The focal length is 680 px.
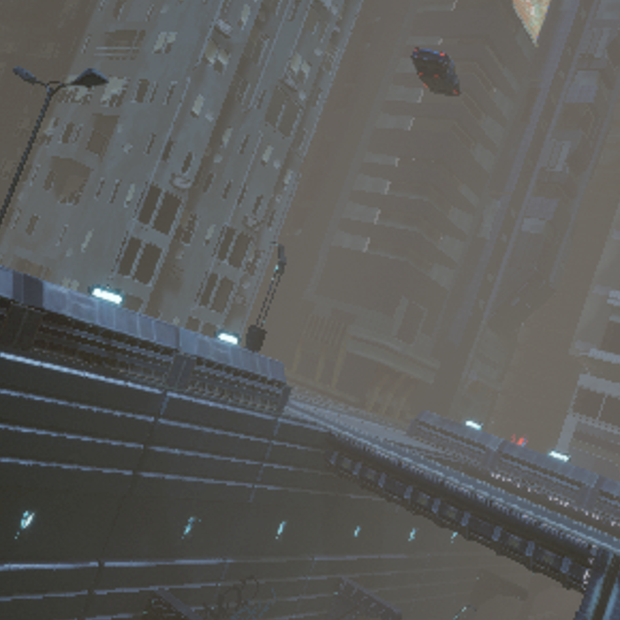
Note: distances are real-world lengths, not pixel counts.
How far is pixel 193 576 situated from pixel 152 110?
2484 cm

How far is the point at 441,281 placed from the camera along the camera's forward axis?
6420 centimetres

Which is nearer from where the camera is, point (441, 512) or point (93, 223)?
point (441, 512)

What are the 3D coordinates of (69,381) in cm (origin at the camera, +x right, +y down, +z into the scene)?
(-699, 213, 2041)

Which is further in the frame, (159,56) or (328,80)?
(328,80)

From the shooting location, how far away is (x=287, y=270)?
205 feet

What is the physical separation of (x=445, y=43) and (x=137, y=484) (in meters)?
54.2

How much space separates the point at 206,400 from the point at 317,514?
33.0 feet

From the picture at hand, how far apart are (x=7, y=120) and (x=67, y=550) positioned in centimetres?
3523

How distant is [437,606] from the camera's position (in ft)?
142

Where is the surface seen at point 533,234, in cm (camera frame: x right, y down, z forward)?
(2175, -727, 6539)

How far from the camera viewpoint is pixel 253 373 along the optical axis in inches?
1055

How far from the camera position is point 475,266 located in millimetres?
65051

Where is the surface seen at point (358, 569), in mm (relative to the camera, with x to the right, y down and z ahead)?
(2558, 13509, 34998)

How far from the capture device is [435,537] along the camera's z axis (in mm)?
41393

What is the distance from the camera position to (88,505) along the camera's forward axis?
72.6 ft

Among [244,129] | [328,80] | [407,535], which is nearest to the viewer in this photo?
[407,535]

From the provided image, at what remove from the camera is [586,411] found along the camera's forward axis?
62.7m

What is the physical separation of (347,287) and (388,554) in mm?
29087

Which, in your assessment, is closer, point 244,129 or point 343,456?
point 343,456

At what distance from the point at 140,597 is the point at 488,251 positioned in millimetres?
49101

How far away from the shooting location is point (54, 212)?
44.6 metres

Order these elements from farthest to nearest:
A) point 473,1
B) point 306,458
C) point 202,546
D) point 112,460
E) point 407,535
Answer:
point 473,1
point 407,535
point 306,458
point 202,546
point 112,460
